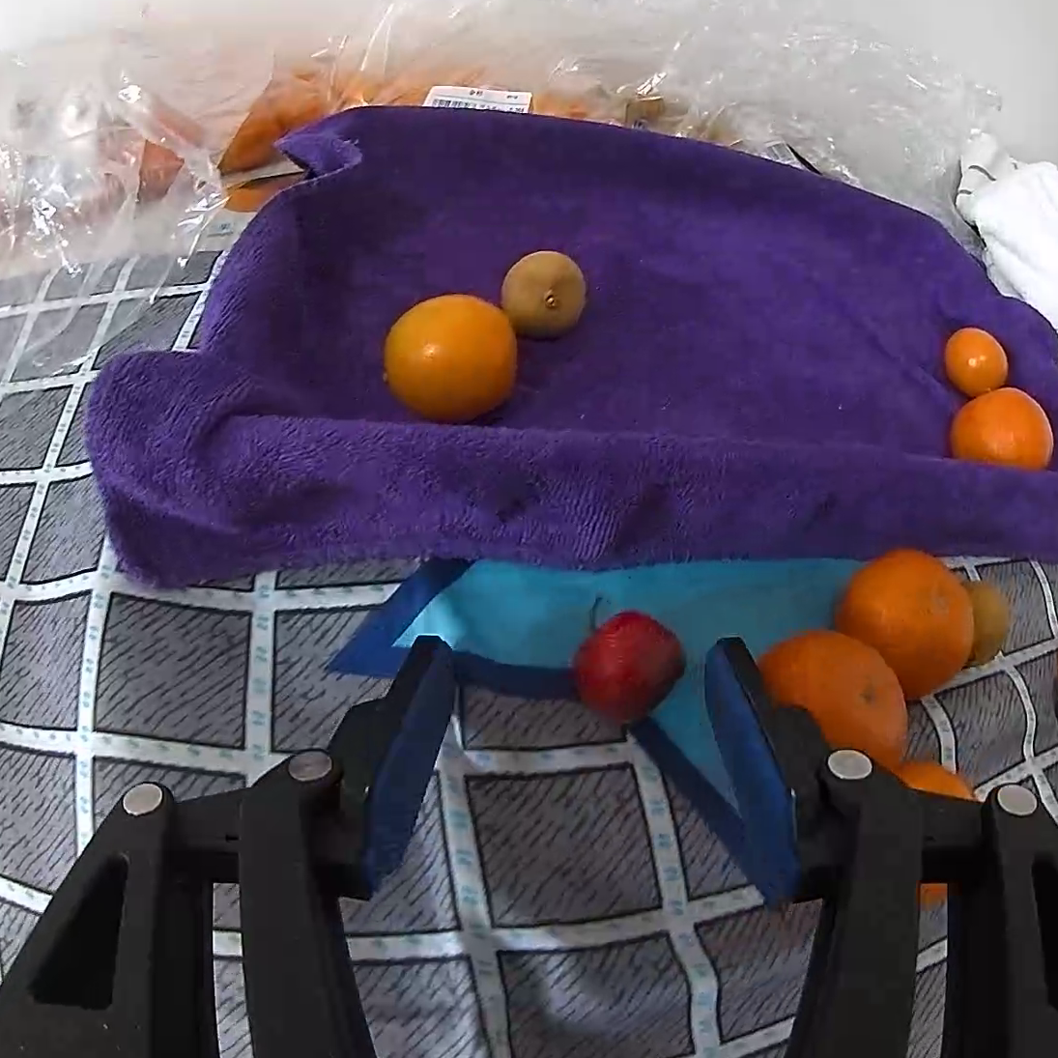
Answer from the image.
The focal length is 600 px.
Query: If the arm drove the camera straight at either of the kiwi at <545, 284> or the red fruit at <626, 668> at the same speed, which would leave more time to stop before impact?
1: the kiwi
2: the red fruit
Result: 1
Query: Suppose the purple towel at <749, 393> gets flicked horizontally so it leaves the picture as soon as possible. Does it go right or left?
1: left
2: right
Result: 2
